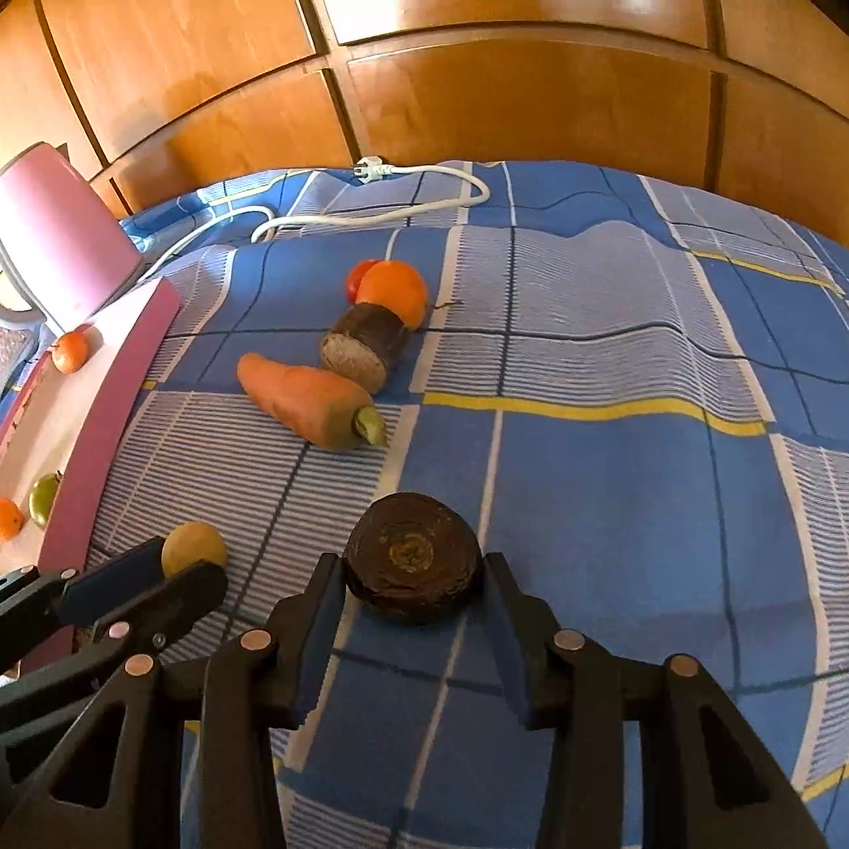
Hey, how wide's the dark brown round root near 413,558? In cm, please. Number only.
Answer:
3.9
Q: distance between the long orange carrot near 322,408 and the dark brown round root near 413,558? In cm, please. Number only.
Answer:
6.8
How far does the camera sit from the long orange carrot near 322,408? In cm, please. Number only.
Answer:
14.6
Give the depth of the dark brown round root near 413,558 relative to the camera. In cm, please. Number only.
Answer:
10.9
